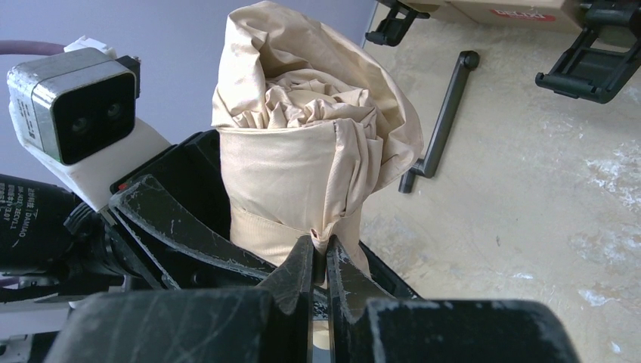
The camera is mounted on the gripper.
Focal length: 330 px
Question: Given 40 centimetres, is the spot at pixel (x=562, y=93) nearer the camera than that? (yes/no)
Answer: Yes.

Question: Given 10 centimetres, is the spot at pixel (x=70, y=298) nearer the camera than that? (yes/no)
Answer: No.

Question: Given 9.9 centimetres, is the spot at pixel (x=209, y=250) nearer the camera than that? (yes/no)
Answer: No.

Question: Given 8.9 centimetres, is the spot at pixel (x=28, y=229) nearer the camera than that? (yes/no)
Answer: No.

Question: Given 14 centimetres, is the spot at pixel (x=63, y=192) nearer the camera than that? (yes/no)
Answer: No.

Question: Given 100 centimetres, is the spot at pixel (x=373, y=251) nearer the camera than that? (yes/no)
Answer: Yes.

